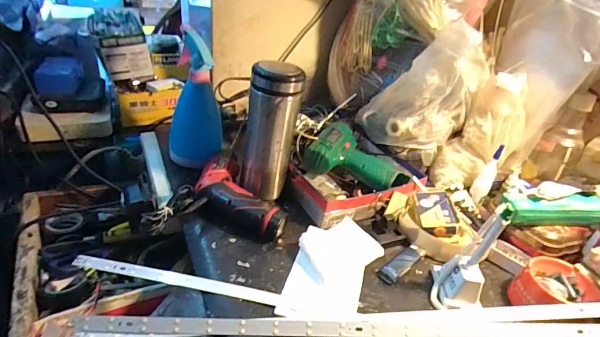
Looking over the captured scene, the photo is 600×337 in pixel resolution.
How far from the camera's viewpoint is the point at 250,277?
0.45m

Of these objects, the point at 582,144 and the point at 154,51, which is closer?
the point at 582,144

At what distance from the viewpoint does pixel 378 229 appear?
0.54 m

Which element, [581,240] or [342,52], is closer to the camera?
[581,240]

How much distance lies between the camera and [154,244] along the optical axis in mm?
593

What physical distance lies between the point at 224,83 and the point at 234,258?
1.162ft

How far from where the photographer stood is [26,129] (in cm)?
58.8

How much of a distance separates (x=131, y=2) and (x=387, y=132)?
2427mm

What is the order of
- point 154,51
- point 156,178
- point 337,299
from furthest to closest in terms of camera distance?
point 154,51, point 156,178, point 337,299

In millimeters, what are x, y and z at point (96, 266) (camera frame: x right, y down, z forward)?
(-250, 121, 464)

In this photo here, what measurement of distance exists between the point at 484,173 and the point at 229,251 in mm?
400

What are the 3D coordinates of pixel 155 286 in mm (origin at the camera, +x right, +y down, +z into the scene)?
(-197, 161, 516)

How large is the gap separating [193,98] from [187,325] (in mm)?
323

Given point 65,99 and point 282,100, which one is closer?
point 282,100

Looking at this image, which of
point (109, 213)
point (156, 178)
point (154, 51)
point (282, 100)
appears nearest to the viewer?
point (282, 100)

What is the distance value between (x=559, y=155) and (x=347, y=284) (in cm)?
40.6

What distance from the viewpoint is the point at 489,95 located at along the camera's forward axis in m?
0.58

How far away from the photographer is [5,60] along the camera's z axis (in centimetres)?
62.6

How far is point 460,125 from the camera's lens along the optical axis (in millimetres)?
605

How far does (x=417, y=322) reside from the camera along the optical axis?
1.285 ft

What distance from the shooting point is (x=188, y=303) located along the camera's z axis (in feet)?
1.64

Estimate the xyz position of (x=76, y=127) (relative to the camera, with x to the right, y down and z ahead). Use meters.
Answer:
(-0.384, -0.071, 0.649)

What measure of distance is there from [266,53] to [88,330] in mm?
534
